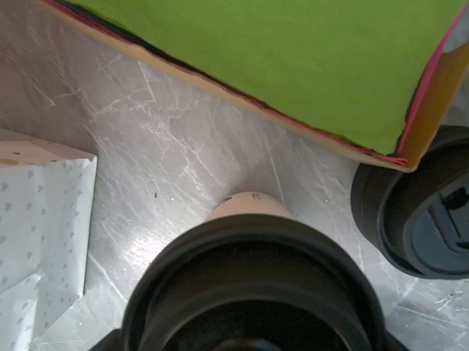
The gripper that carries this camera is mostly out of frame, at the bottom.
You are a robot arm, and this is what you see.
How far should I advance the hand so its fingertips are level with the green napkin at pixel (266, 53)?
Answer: Roughly 80 mm ahead of the tips.
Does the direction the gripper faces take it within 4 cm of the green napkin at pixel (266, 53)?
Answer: nope
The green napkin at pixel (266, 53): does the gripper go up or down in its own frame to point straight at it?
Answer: Move the gripper up.
